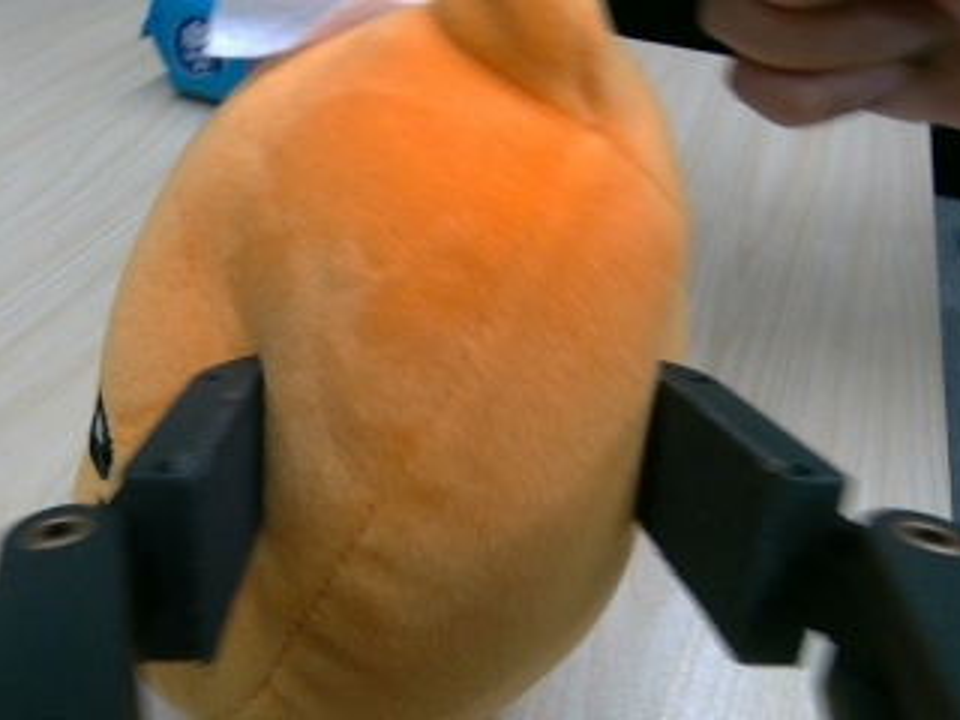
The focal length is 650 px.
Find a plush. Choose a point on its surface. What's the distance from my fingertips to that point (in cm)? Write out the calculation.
Where the fingertips would meet: at (445, 403), depth: about 11.4 cm
Plush: at (415, 238), depth: about 7.7 cm
Forward = object depth - fingertip depth = 7.7 - 11.4 = -3.7 cm
Right of the fingertips: about -0.7 cm
Down from the fingertips: about -2.2 cm
Straight-line distance = sqrt(forward^2 + right^2 + down^2) = sqrt((-3.7)^2 + (-0.7)^2 + (-2.2)^2) = 4.4 cm
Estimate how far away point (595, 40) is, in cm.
8.2
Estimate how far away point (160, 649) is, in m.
0.07
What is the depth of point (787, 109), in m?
0.17
